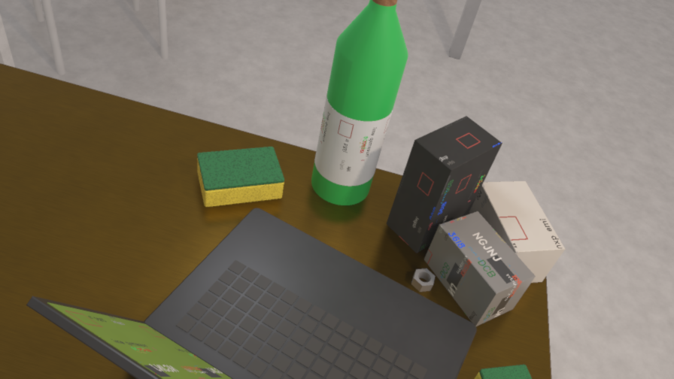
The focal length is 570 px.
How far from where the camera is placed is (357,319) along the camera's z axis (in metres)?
0.67

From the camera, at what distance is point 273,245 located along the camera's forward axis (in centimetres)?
72.9

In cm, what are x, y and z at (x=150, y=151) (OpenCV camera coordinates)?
(-27.2, -5.5, 82.9)

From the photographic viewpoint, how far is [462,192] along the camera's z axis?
2.420 feet

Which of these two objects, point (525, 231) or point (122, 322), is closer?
point (122, 322)

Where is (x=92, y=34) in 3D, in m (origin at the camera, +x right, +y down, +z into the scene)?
(-0.980, -0.621, 2.272)

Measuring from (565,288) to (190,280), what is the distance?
1394 mm

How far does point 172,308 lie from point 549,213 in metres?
1.62

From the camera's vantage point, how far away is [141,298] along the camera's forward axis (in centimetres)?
65.9

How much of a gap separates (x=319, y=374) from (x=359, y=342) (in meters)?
0.06

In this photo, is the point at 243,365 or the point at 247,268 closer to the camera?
the point at 243,365

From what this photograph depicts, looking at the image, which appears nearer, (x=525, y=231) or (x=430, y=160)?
(x=430, y=160)

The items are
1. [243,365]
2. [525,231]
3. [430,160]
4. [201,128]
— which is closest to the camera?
[243,365]

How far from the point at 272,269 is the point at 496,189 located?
32.5cm

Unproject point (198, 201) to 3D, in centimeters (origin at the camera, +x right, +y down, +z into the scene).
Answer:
(-18.9, 1.6, 77.7)

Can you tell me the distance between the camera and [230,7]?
2.60 m

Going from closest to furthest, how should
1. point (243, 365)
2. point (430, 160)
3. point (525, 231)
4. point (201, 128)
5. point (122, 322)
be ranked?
point (122, 322)
point (243, 365)
point (430, 160)
point (525, 231)
point (201, 128)

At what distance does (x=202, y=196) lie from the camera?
0.78 metres

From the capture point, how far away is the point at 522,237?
28.55 inches

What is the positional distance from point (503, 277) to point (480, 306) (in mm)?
47

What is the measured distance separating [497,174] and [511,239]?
1402mm

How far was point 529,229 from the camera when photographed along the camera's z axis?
2.417ft

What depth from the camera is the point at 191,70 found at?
2.21 m
